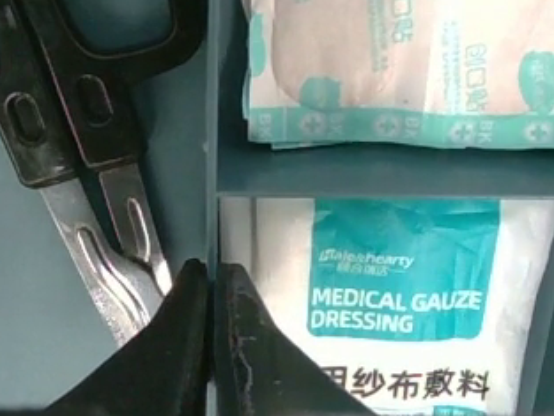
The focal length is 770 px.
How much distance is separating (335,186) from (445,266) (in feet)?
0.115

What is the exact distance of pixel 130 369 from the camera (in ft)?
0.285

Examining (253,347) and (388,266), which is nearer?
(253,347)

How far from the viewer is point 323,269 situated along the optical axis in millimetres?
149

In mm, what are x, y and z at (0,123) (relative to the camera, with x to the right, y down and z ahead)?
(-50, -15, 135)

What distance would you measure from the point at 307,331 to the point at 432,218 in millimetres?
34

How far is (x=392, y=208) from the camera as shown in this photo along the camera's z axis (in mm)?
145

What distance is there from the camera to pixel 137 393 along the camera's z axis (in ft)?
0.260

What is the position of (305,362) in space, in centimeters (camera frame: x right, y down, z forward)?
(0.3, 1.8, 9.2)

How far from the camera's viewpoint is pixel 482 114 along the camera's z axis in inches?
5.43

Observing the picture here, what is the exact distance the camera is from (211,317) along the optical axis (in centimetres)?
10.8

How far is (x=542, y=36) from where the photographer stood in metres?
0.134

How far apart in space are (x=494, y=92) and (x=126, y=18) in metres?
0.066

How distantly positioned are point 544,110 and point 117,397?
9.6cm

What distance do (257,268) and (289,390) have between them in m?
0.067

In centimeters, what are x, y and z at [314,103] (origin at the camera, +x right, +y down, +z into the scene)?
(0.6, -1.8, 12.9)

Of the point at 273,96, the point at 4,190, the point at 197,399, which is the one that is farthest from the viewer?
the point at 4,190

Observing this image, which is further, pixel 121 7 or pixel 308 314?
pixel 308 314

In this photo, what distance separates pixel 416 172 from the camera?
13.7cm

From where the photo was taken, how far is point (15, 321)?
162 millimetres

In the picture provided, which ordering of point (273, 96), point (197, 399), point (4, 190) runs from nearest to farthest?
point (197, 399)
point (273, 96)
point (4, 190)

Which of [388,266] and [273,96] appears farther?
[388,266]
